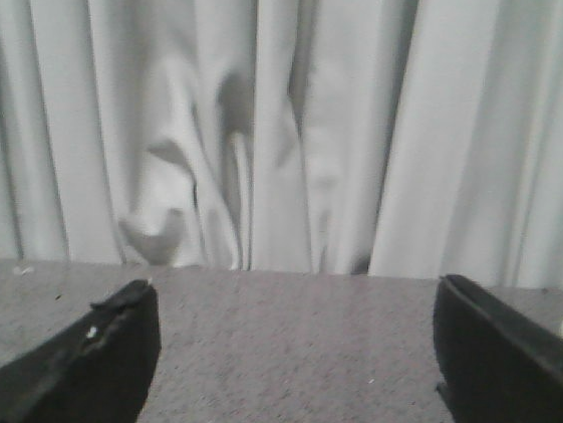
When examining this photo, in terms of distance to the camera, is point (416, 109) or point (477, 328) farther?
point (416, 109)

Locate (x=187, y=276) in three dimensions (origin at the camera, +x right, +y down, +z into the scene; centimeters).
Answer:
(-11.6, 8.0, 61.5)

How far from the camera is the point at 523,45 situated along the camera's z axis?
21.30 inches

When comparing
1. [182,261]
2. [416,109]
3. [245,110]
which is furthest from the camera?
[182,261]

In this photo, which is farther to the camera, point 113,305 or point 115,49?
point 115,49

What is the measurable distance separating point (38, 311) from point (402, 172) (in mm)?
427

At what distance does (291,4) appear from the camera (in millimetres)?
529

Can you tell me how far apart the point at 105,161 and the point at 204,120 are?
12.6 cm

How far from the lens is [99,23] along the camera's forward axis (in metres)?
0.539

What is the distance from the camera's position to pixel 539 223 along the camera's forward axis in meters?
0.598

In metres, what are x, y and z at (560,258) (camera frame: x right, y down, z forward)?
(0.342, 0.058, 0.605)

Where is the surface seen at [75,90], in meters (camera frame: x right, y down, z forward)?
(-0.233, -0.137, 0.568)

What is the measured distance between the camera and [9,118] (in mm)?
599

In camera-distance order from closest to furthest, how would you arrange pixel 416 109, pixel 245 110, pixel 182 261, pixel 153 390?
pixel 153 390 → pixel 416 109 → pixel 245 110 → pixel 182 261

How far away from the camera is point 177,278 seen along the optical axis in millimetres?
612

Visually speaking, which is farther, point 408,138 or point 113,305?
point 408,138

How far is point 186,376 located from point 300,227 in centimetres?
24.7

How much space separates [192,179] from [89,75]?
6.47 inches

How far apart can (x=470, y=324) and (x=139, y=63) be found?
1.980 ft

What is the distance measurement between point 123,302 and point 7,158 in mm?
617

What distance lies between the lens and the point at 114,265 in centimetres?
64.0

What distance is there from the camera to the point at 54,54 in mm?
555

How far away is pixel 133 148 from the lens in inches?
24.46
